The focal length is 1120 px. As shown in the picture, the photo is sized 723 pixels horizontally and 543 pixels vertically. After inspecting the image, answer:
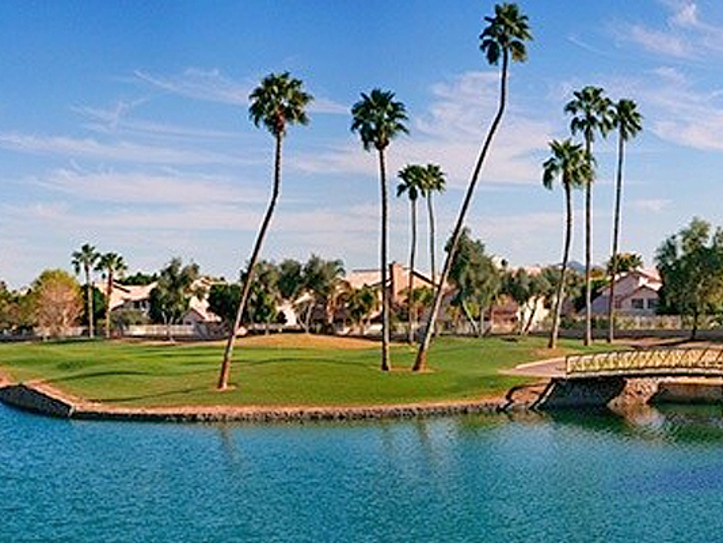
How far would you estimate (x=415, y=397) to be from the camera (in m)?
56.6

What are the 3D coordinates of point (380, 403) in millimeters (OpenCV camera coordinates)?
(935, 6514, 55189)

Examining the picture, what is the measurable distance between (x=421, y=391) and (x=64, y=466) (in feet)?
70.6

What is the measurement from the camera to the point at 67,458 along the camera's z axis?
43.7 meters

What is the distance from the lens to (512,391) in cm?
5714

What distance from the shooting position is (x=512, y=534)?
1209 inches

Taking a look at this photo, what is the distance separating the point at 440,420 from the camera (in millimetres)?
52850

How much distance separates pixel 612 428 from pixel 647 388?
1042 centimetres

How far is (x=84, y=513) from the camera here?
3377cm

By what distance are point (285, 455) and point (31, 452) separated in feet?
34.7

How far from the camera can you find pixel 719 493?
116 ft

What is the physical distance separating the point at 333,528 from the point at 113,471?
39.2ft

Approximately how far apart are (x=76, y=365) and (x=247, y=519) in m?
47.5

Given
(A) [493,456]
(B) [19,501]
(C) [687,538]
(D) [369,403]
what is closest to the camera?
(C) [687,538]

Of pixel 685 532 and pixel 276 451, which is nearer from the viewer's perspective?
pixel 685 532

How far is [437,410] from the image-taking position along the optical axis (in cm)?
5429

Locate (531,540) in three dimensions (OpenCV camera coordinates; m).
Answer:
(4.53, 7.20, 29.98)

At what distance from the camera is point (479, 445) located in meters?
45.4

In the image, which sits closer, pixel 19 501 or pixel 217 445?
pixel 19 501

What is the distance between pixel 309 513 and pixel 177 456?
1144 centimetres

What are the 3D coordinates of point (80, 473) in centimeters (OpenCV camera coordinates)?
(-1009, 724, 4026)

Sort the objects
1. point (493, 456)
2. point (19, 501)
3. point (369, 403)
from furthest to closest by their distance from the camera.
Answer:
point (369, 403)
point (493, 456)
point (19, 501)

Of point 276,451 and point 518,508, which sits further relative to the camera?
point 276,451
